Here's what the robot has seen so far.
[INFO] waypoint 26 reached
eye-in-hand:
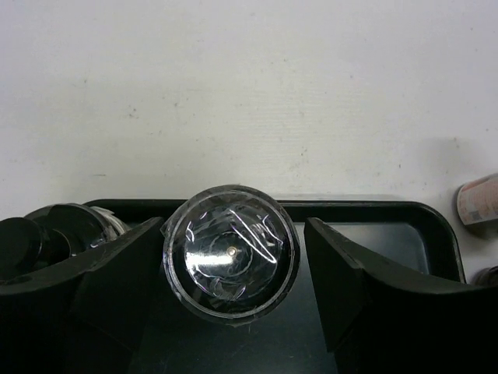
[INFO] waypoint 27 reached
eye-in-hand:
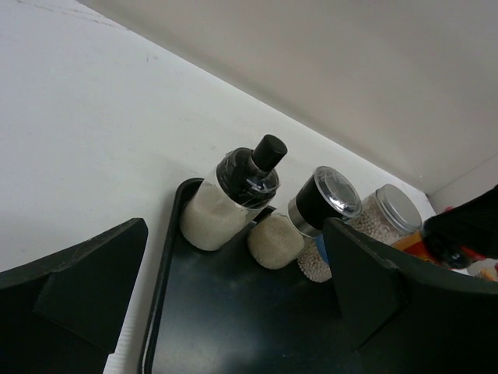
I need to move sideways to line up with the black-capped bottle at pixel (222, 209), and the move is 1.4 cm left.
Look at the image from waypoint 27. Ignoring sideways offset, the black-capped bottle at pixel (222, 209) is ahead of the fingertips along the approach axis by 8.6 cm.
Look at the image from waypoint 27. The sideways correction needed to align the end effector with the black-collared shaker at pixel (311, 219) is 7.3 cm right.
